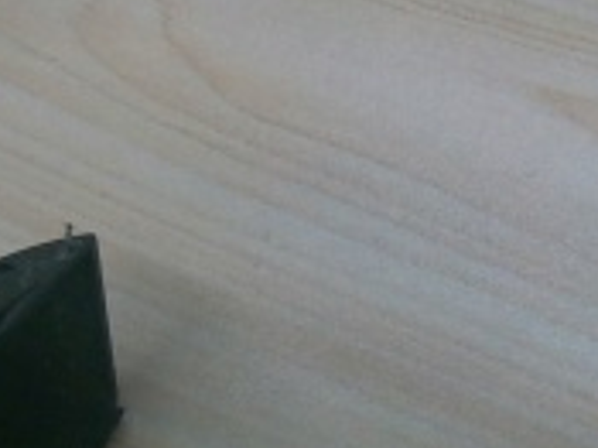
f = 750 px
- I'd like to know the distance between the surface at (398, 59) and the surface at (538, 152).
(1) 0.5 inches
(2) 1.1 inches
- (2)
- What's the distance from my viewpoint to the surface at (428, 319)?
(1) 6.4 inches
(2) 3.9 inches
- (2)
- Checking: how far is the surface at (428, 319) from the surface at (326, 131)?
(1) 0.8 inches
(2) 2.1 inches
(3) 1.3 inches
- (3)
